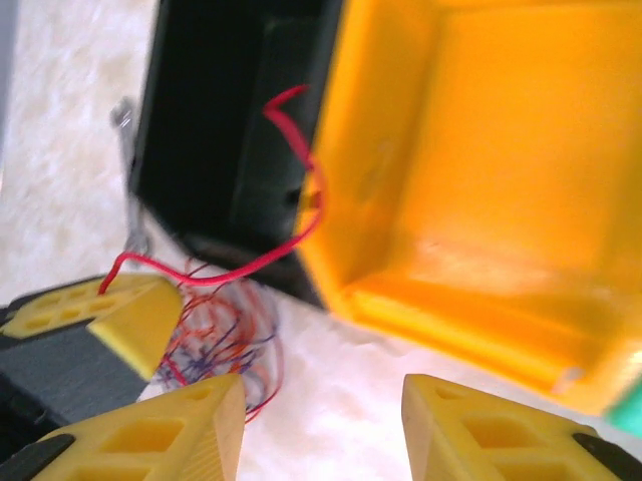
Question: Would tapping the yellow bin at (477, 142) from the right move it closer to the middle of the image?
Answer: yes

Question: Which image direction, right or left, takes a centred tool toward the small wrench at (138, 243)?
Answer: left

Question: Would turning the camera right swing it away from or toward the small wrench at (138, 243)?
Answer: away from

